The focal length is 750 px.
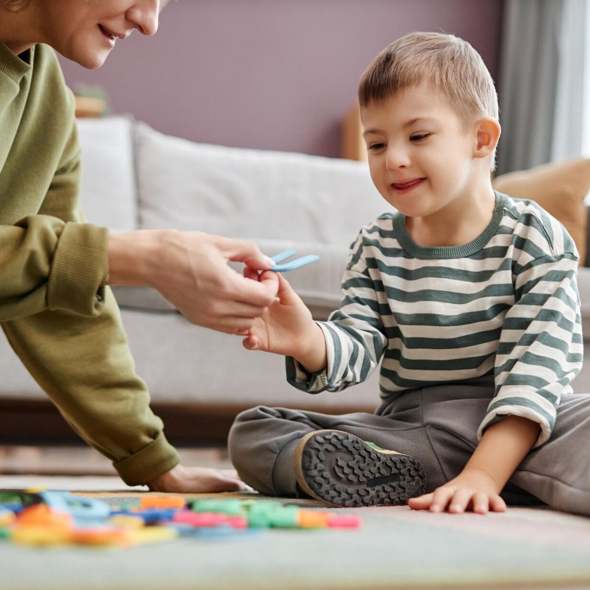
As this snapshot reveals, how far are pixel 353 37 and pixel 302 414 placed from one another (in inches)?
119

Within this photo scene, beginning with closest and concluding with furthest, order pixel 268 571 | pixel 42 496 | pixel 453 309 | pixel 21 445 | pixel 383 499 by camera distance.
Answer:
pixel 268 571, pixel 42 496, pixel 383 499, pixel 453 309, pixel 21 445

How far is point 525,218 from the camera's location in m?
1.04

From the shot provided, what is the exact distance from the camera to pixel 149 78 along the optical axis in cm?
348

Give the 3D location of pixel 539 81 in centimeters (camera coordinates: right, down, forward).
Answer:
(116, -101, 358)

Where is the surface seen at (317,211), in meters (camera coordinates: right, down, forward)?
(0.07, -0.27, 2.46)

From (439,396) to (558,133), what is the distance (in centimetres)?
281

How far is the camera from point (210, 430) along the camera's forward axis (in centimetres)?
213

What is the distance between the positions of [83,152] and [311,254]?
3.06 ft

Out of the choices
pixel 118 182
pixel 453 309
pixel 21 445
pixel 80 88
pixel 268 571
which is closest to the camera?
pixel 268 571

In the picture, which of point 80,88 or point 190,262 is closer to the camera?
point 190,262

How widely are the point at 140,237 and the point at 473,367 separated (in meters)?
0.50

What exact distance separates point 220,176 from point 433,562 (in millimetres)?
2076

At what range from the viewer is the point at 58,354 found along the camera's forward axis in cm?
102

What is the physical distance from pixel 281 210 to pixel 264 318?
1559 mm

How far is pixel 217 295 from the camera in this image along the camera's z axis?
73 cm

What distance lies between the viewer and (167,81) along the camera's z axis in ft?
11.5

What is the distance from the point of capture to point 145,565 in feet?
1.37

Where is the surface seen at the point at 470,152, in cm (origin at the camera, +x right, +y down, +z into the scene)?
(24, -20, 103)

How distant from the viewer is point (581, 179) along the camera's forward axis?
2.07 metres

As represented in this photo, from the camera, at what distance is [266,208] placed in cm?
244

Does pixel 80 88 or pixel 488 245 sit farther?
pixel 80 88

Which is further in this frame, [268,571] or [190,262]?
[190,262]
